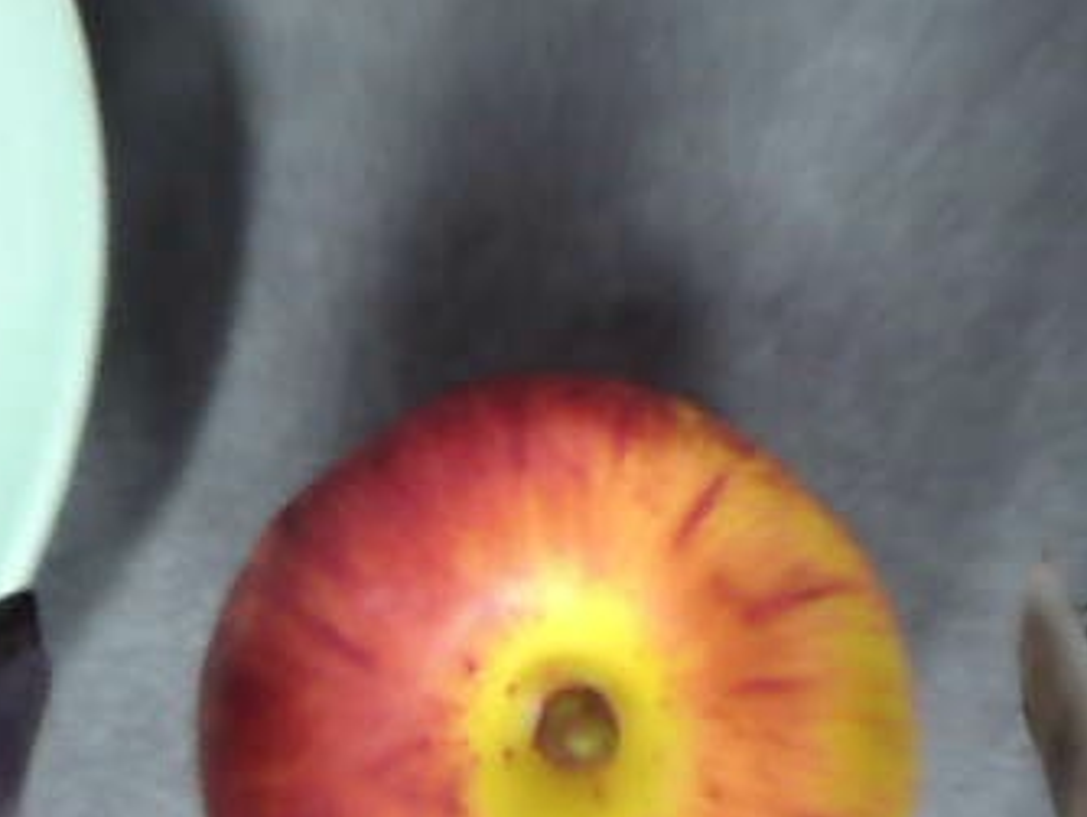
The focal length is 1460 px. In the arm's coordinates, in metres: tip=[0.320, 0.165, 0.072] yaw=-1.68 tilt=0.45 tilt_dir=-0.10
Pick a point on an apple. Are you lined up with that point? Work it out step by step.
Apple: at (561, 730)
Going straight down, the gripper lands at: (545, 632)
Gap right in the picture ≈ 0.002 m
Gap up in the picture ≈ -0.009 m
Picture right, in the arm's axes = (cos(yaw), sin(yaw)) = (cos(-1.68), sin(-1.68)) = (-0.109, -0.994)
Picture up, in the arm's axes = (-sin(yaw), cos(yaw)) = (0.994, -0.109)
Move = gap right × picture right + gap up × picture up = 0.002 × (-0.109, -0.994) + (-0.009) × (0.994, -0.109) = (-0.009, -0.001) m
New position = tip + move = (0.320, 0.165) + (-0.009, -0.001) = (0.311, 0.164) m
Distance to move = √((-0.009)² + (-0.001)²) = 0.009 m
Lined up (within 0.02 m)? 0.009 < 0.02, so yes
